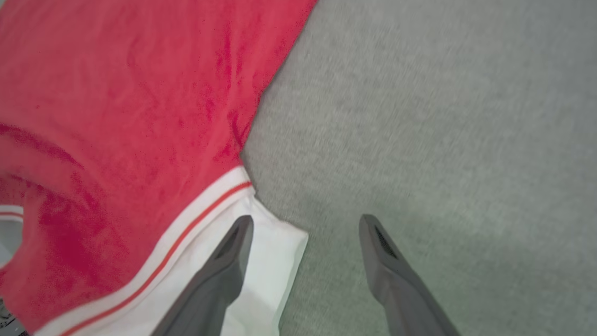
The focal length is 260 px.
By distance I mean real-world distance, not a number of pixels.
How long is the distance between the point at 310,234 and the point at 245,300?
53 mm

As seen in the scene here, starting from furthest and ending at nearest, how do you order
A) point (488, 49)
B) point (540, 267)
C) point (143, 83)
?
point (143, 83) > point (488, 49) > point (540, 267)

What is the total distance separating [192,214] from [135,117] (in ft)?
0.28

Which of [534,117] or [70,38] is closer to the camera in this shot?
[534,117]

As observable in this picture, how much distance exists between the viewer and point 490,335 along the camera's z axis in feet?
0.41

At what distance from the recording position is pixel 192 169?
169 mm

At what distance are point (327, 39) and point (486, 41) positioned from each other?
0.10m

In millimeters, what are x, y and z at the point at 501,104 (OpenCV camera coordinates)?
(117, -36, 149)

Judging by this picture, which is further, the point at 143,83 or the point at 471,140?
the point at 143,83

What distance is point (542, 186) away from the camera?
0.446 ft

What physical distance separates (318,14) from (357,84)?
6.2 cm

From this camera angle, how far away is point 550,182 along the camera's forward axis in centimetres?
13.6

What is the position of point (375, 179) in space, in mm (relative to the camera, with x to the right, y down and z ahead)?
(45, 7, 153)

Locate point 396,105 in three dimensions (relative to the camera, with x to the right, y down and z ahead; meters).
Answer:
(0.059, -0.037, 0.159)

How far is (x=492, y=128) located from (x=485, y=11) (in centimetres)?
8.2

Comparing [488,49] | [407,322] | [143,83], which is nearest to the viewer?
[407,322]

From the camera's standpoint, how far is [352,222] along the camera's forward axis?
0.494ft

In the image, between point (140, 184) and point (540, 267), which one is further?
point (140, 184)

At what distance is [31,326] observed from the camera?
15.9 cm

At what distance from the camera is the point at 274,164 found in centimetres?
16.6

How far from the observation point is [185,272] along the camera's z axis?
0.16 metres

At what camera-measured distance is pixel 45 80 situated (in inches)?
7.86

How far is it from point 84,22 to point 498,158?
1.036 ft
